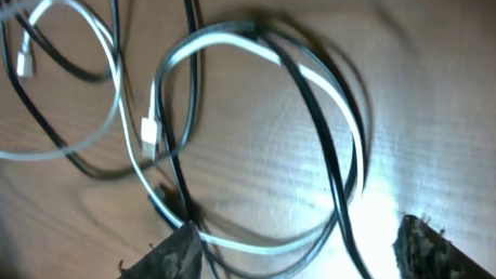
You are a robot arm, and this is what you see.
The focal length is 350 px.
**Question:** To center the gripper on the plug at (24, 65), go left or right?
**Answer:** Left

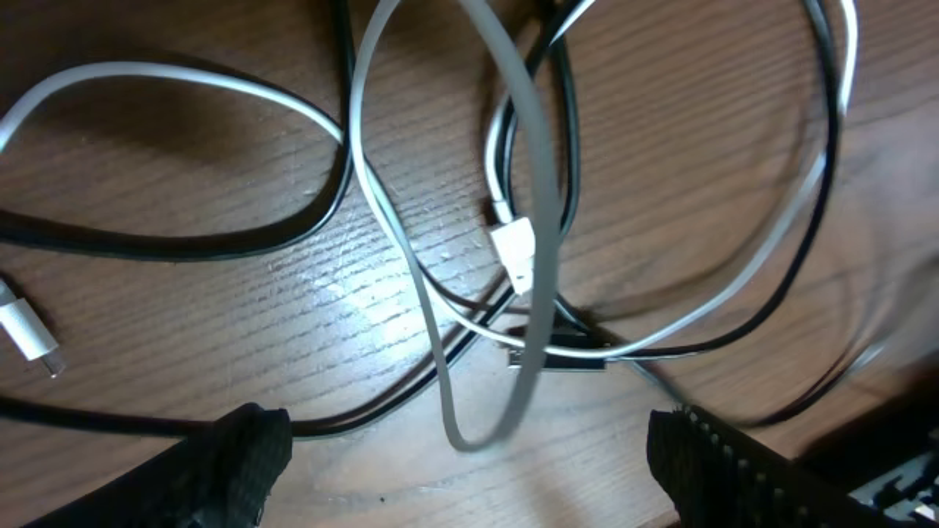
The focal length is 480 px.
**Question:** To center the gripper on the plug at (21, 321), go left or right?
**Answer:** Left

